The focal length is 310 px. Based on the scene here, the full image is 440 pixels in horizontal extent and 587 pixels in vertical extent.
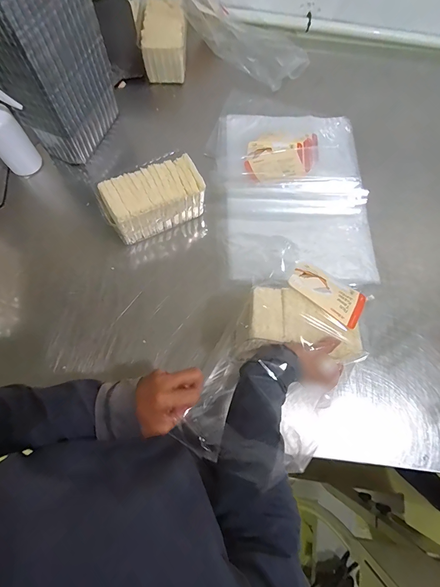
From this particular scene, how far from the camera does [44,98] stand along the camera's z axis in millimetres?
564

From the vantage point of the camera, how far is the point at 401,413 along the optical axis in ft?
1.852

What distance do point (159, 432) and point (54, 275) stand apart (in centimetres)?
44.0

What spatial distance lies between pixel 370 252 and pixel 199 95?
1.935 feet

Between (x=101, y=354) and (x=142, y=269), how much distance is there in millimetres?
190

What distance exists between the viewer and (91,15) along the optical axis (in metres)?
0.577

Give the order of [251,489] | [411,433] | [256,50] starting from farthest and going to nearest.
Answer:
[256,50], [411,433], [251,489]

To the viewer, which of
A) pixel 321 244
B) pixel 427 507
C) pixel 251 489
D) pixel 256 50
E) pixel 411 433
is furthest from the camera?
pixel 427 507

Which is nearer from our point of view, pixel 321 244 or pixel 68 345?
pixel 68 345

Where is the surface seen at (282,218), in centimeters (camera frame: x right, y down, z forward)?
(13.8, -16.6, 67.7)

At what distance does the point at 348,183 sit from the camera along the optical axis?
2.274 ft

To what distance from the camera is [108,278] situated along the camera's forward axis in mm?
642

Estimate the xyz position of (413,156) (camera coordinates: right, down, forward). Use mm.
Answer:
(452, -320, 717)

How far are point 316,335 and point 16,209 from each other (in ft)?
2.305

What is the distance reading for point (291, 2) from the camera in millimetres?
881

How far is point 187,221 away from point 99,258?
8.09 inches

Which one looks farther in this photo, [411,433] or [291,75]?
[291,75]

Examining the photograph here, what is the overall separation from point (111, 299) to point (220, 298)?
22.2cm

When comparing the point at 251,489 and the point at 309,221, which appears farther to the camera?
the point at 309,221

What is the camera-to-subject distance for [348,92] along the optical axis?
76.4 cm

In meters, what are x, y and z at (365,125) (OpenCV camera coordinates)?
(0.357, -0.412, 0.752)

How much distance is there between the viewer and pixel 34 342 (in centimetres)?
59.8

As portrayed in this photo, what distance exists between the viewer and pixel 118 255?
66.0 centimetres
